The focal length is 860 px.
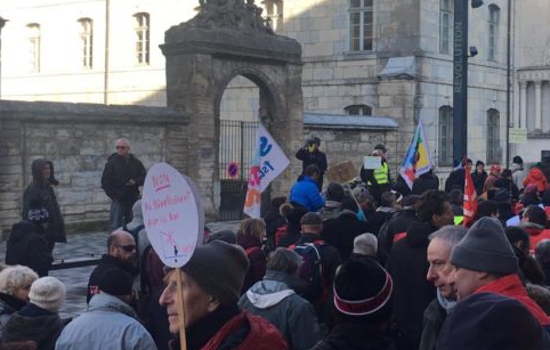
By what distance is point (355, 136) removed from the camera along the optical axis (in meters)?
22.2

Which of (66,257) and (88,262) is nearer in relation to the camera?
(88,262)

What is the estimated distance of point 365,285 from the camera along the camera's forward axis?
118 inches

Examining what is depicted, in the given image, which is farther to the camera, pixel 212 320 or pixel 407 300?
pixel 407 300

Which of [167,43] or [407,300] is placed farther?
[167,43]

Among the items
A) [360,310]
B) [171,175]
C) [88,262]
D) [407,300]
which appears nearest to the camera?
[360,310]

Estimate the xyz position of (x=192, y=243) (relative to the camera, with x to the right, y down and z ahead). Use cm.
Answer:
(-33, 27, 348)

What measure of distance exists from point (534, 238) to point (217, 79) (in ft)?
39.0

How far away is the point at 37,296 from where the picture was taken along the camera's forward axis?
4687 millimetres

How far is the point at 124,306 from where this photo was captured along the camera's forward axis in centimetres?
440

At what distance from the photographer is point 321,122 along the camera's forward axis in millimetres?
20903

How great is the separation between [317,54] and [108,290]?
1050 inches

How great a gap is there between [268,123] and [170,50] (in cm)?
296

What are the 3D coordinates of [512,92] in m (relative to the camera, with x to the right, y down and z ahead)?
(9.55, -3.29, 34.10)

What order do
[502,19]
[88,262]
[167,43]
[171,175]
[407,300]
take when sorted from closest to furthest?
[171,175] < [407,300] < [88,262] < [167,43] < [502,19]

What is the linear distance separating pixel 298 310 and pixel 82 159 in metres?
12.7

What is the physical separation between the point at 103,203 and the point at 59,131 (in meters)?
1.66

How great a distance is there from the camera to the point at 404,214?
25.1 ft

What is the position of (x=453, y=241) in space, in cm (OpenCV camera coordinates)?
(87, 32, 420)

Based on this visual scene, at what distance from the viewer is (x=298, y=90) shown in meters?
19.4

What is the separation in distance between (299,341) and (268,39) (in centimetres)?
1470

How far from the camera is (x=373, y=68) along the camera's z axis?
2915 centimetres

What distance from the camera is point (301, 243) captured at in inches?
279
